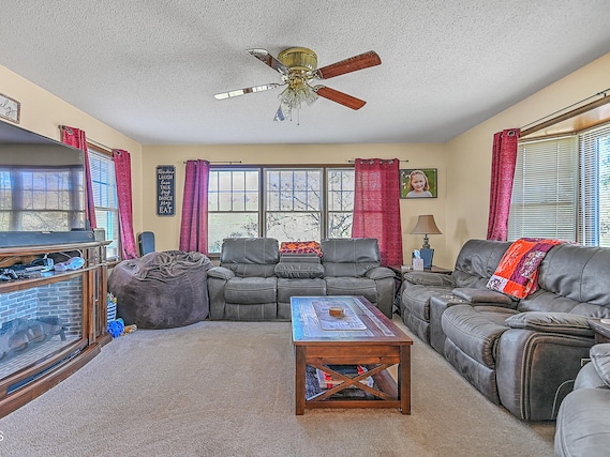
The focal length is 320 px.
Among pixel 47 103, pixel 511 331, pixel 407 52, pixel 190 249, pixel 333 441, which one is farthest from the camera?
pixel 190 249

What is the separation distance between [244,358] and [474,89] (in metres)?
3.16

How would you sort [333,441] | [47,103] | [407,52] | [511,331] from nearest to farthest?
[333,441] < [511,331] < [407,52] < [47,103]

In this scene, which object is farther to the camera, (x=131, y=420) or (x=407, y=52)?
(x=407, y=52)

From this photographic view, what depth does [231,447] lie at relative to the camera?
162cm

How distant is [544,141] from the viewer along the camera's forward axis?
3293 mm

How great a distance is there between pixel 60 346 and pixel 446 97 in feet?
13.2

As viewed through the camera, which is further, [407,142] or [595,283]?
[407,142]

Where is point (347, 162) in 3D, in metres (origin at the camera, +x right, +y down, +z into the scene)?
(0.65, -1.02, 5.00)

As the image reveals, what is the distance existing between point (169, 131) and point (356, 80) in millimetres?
2588

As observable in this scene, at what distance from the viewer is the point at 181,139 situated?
4.57m

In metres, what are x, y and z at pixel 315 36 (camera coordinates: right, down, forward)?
(0.07, -1.26, 2.12)

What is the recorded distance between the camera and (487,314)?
246 centimetres

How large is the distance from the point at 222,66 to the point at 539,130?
116 inches

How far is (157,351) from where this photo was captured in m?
2.89

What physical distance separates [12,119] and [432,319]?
13.1 ft

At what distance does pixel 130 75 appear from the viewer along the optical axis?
2581 mm

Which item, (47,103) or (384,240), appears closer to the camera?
(47,103)

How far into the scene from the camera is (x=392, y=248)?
488 centimetres

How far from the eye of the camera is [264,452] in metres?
1.60

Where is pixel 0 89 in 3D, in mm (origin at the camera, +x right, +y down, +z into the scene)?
(-2373, -1085, 2404)

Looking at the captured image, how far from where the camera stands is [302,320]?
2.38m

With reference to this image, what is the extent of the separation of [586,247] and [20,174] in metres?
4.06
